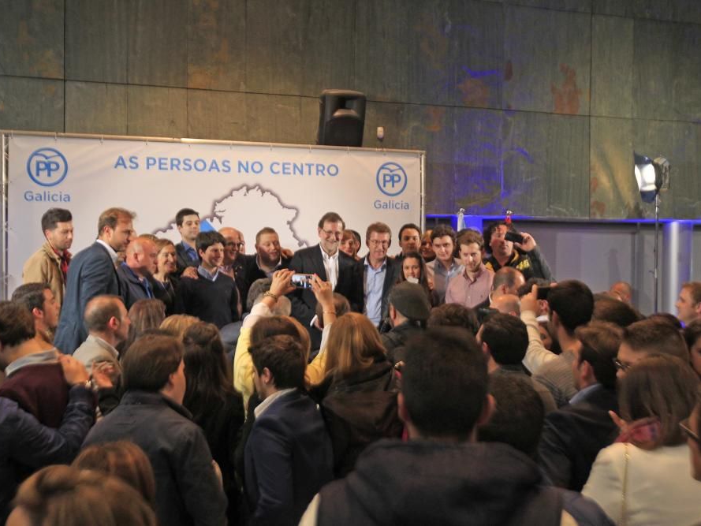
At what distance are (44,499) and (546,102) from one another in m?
8.74

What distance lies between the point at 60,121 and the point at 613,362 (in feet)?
20.9

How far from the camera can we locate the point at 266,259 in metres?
6.19

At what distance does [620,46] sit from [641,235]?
7.28ft

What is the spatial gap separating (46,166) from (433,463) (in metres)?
6.21

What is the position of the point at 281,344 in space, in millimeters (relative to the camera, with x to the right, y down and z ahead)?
(-225, 263, 2621)

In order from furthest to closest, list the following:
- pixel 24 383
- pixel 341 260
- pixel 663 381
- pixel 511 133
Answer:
pixel 511 133 → pixel 341 260 → pixel 24 383 → pixel 663 381

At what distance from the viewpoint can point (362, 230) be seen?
7621 mm

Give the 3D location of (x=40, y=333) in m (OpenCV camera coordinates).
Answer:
(-1.17, 0.27, 3.02)

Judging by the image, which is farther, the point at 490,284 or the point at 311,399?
the point at 490,284

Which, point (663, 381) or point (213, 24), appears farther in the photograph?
point (213, 24)

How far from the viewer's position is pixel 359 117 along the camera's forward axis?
7921 millimetres

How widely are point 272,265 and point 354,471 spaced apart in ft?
16.2

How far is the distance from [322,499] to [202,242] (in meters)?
4.14

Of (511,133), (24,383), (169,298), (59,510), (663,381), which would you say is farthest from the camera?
(511,133)

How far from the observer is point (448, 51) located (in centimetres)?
883

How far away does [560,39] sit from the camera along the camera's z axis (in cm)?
926

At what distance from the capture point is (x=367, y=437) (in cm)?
256

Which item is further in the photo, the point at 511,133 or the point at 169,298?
the point at 511,133

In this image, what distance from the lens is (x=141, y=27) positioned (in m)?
7.85

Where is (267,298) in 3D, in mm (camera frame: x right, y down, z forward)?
(-395, 169, 3856)

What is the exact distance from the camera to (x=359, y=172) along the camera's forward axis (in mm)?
7648

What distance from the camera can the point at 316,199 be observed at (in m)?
7.47
